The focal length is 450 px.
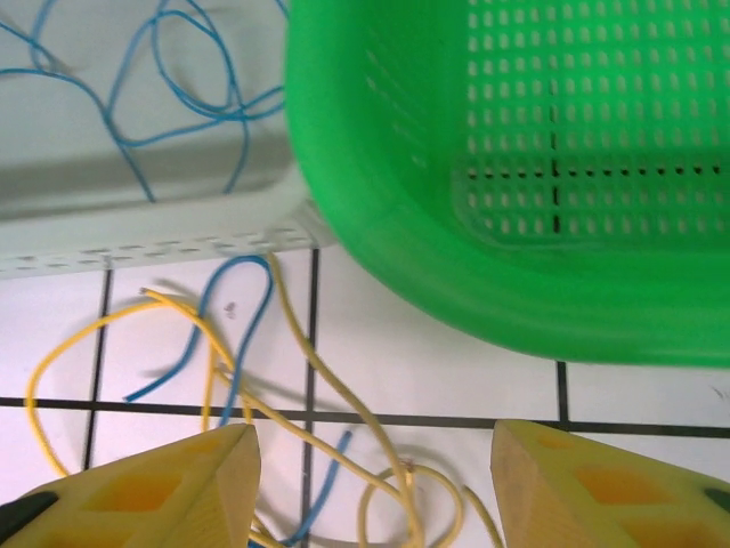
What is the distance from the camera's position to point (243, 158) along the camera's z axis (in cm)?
20.6

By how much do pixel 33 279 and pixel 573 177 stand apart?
251 millimetres

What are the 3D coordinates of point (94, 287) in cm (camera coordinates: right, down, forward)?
(-12.7, 0.4, 21.0)

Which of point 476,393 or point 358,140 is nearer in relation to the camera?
point 358,140

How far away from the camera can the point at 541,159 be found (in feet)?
0.610

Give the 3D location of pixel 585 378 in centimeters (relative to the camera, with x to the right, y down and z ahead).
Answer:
(8.5, 3.8, 17.2)

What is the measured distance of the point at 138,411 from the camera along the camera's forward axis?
197mm

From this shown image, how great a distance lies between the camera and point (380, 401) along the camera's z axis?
182mm

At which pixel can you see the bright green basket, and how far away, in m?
[378, 171], 0.099 m

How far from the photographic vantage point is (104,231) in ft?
0.403

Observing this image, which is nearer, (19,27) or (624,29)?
(624,29)

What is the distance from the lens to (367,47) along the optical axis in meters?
0.111

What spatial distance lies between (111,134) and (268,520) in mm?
192

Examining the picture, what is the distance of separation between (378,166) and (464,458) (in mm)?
125

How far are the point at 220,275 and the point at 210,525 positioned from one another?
144mm

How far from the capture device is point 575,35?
19.3 centimetres

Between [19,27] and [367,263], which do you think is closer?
[367,263]

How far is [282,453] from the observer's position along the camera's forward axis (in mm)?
184
